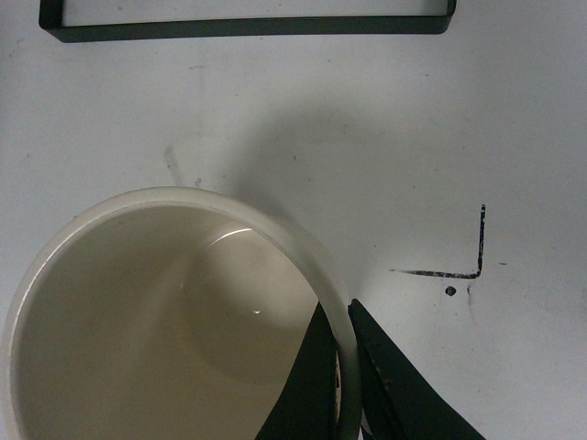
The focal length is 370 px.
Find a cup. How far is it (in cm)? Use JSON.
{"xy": [160, 316], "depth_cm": 15.4}
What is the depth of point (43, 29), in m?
0.222
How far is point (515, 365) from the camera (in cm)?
16.6
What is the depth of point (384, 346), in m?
0.077
